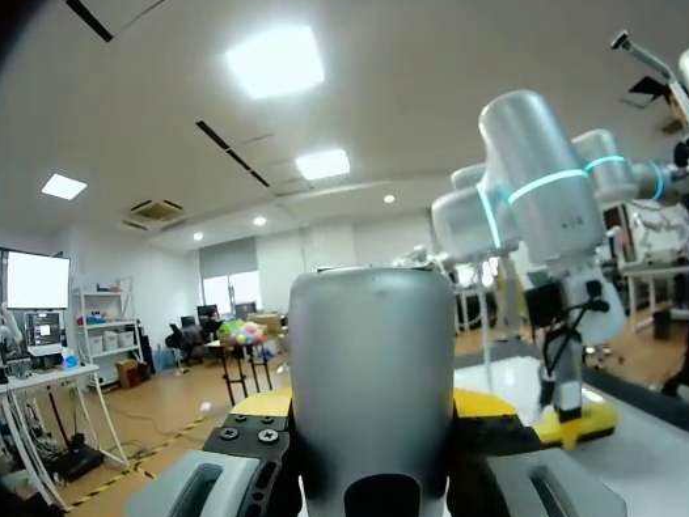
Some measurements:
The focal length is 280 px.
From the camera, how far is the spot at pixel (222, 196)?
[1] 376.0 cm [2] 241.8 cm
1
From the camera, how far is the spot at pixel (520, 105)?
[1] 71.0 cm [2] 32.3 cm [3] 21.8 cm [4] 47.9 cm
3
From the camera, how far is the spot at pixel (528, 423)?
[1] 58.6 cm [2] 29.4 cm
2
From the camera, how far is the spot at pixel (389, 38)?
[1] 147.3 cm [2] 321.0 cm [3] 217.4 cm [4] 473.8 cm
1
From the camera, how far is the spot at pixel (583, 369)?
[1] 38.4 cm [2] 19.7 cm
1
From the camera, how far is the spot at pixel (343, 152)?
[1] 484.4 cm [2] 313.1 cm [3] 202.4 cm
2
